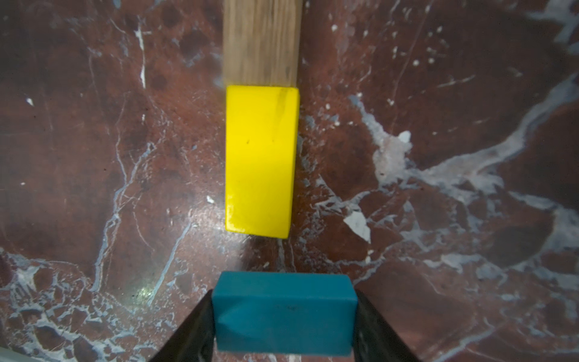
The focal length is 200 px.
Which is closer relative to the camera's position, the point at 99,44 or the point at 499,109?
the point at 499,109

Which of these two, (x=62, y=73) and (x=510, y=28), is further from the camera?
(x=62, y=73)

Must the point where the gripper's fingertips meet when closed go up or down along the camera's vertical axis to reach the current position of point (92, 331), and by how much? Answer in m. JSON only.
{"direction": "down", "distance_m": 0.047}

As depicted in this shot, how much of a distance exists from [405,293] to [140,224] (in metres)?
0.151

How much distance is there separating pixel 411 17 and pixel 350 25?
0.024 m

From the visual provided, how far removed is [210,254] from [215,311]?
0.116 ft

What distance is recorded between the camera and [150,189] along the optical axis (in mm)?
115

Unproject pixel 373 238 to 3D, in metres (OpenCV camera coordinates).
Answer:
(0.045, 0.026, 0.101)

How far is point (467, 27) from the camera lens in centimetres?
8.1

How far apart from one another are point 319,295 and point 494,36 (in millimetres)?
119

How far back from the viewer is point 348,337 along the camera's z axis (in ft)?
0.280

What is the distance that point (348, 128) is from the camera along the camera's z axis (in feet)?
0.309

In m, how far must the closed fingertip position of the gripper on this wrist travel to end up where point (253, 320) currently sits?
0.017

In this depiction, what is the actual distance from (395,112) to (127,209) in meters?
0.151

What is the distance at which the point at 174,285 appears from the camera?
124 millimetres

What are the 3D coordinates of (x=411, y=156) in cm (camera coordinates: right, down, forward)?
(5.8, -1.1, 9.2)

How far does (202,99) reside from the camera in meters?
0.102

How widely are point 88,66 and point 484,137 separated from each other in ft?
0.641

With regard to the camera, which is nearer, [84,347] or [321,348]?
[321,348]

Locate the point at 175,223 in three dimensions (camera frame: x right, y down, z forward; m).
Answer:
(-0.061, 0.023, 0.117)

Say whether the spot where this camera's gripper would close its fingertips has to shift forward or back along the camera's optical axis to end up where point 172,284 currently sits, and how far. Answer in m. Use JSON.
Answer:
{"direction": "forward", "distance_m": 0.029}

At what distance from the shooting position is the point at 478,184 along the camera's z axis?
9.0 cm

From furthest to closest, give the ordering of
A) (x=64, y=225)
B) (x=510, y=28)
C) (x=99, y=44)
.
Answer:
(x=64, y=225) → (x=99, y=44) → (x=510, y=28)

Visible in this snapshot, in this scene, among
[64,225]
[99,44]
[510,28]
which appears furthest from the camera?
[64,225]

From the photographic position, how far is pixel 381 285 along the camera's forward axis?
0.105 meters

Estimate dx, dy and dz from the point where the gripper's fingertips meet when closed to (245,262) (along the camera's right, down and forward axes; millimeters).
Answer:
(-22, -8, 19)

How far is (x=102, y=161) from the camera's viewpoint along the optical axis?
0.117 metres
